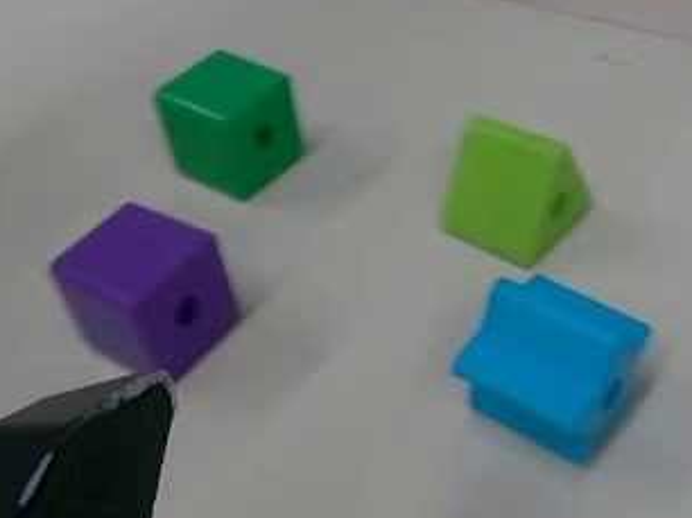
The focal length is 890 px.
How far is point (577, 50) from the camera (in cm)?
30.5
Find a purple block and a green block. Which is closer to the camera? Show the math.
Purple block: pixel (148, 292), depth ≈ 19.2 cm
Green block: pixel (227, 111), depth ≈ 24.0 cm
Compare the depths: 19.2 < 24.0
Closer: purple block
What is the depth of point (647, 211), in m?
0.24
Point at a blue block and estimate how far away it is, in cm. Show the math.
Location: (550, 360)
Opposite edges: (481, 326), (629, 403)
Apparent size = √((629 − 481)² + (403 − 326)²) = 167 px
True size ≈ 3.5 cm
Depth = focal length × true size ÷ apparent size = 890 × 3.5 ÷ 167 = 18.7 cm
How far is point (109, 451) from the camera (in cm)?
8.2
